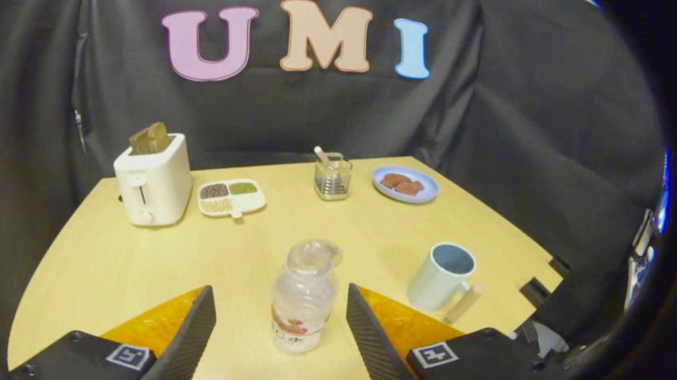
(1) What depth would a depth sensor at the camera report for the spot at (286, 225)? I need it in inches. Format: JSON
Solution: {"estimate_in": 20.5}
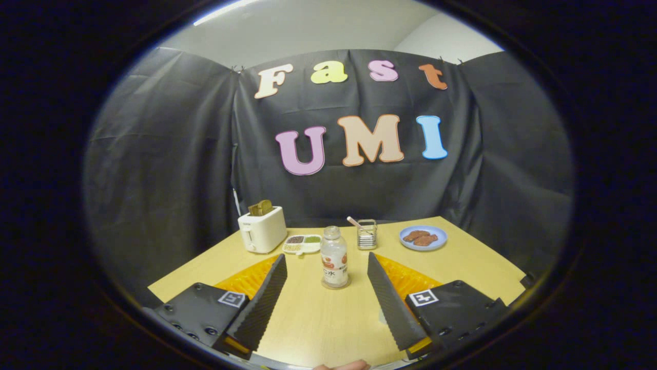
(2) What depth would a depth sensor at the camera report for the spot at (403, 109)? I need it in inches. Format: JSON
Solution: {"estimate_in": 29.9}
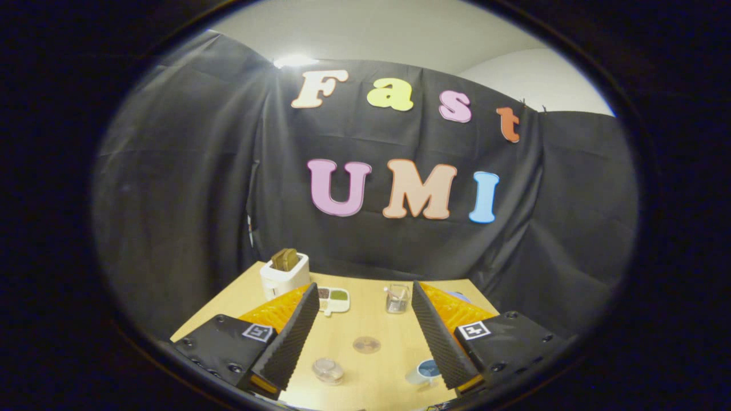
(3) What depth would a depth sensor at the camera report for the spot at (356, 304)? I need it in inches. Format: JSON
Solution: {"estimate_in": 24.0}
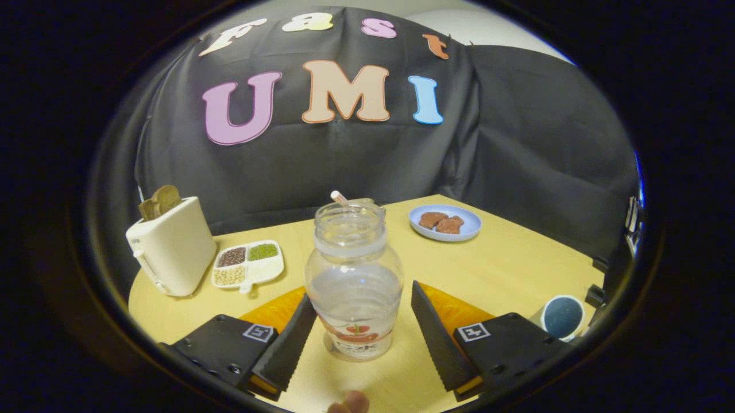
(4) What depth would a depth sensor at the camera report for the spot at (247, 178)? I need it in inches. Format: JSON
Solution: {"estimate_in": 19.4}
